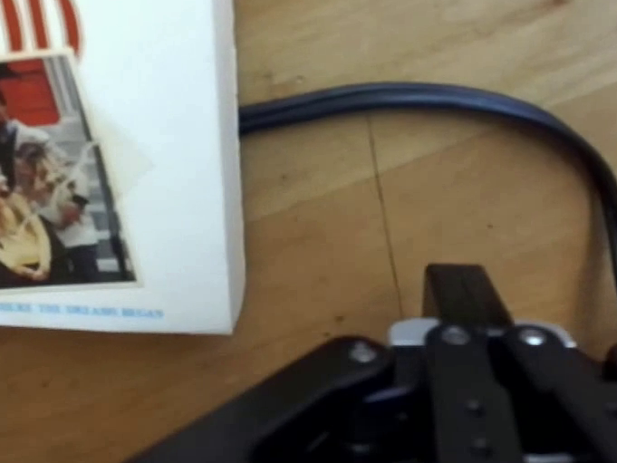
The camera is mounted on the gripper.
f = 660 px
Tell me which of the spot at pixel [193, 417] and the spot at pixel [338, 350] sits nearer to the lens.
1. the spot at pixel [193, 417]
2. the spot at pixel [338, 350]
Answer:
2
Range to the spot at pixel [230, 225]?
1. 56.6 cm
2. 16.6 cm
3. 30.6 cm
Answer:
2
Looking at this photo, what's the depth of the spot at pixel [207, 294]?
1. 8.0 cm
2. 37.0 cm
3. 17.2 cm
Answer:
3
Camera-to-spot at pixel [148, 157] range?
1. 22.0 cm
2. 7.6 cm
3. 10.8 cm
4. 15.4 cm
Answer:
4
